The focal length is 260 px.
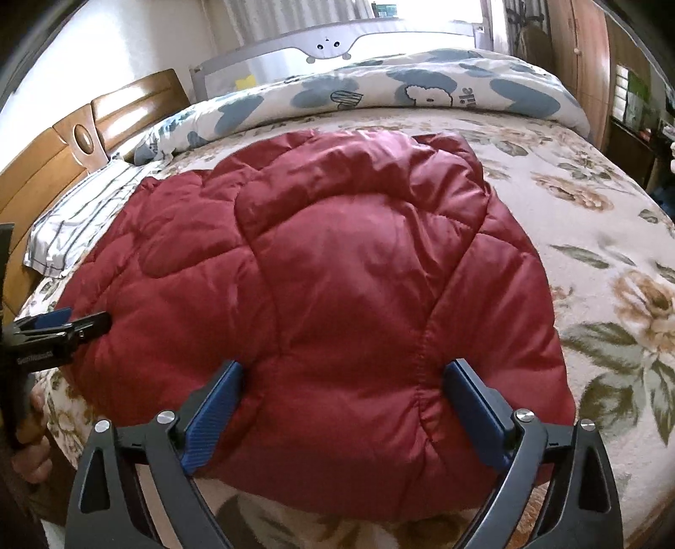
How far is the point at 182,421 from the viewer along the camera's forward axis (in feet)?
0.208

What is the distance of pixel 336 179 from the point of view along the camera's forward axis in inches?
5.98

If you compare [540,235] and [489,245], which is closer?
[489,245]

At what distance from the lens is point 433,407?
9.3 centimetres

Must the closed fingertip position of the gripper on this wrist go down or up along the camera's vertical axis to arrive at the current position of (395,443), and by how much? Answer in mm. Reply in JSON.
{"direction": "down", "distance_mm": 21}

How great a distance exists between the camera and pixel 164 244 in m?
0.148

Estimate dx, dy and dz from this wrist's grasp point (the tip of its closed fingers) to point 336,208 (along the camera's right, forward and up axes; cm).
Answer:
(-0.5, 0.9, 8.1)

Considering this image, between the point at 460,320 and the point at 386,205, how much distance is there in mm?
76

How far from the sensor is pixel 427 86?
0.599 meters

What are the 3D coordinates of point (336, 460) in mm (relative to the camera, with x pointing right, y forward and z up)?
(-3, 82, -65)

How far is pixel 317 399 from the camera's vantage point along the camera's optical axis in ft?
0.315

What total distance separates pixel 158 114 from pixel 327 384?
70.97 inches

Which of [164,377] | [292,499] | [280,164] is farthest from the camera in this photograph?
[280,164]

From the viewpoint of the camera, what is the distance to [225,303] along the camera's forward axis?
116mm

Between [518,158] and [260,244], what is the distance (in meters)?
0.503

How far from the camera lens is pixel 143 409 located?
0.096m

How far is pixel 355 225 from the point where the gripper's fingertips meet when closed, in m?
0.069

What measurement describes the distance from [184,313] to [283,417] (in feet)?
0.240

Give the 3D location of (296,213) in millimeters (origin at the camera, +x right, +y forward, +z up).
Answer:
(-26, 142, 42)

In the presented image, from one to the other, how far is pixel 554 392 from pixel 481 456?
52mm

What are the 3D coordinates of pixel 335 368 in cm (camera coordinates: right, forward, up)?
(-0.3, 10.1, -3.2)

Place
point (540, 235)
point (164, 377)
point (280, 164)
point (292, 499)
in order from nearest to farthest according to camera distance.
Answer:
point (292, 499) → point (164, 377) → point (280, 164) → point (540, 235)

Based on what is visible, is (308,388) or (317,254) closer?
(308,388)

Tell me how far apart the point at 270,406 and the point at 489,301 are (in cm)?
10.9

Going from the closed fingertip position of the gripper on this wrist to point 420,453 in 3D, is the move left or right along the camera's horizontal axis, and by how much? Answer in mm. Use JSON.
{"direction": "right", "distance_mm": 28}

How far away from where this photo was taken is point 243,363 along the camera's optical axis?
0.109 meters
